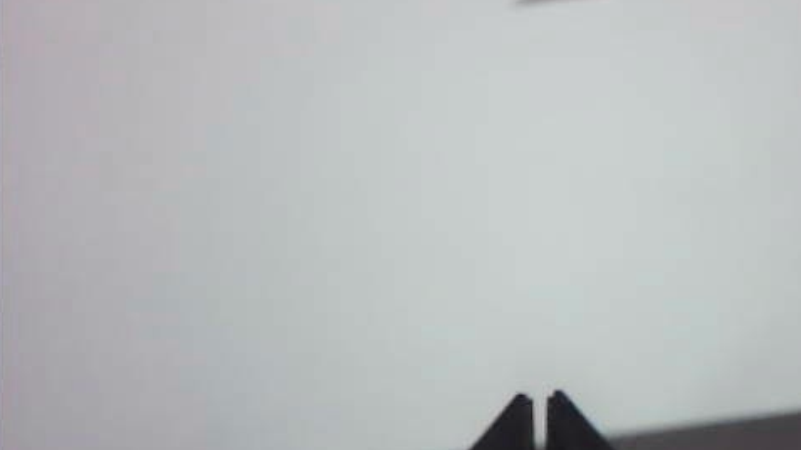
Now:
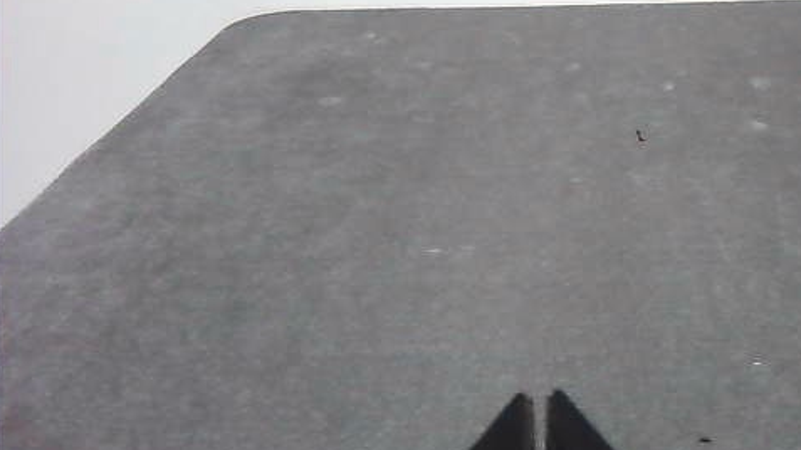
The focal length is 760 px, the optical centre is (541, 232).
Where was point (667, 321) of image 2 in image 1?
out of view
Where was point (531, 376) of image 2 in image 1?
out of view
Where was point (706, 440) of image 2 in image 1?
out of view
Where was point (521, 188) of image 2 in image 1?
out of view
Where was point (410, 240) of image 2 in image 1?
out of view
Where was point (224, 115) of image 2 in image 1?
out of view
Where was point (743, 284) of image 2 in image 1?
out of view
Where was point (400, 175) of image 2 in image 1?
out of view
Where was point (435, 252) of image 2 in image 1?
out of view
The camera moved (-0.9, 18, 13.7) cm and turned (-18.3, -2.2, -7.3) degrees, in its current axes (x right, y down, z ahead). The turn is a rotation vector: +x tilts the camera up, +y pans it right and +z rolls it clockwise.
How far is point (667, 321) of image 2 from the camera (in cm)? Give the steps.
Same point in image 1: out of view, so can't triangulate
Depth by eye ≈ 32.3 cm
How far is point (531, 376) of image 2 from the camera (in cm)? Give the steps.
Same point in image 1: out of view, so can't triangulate
Depth by eye ≈ 29.7 cm
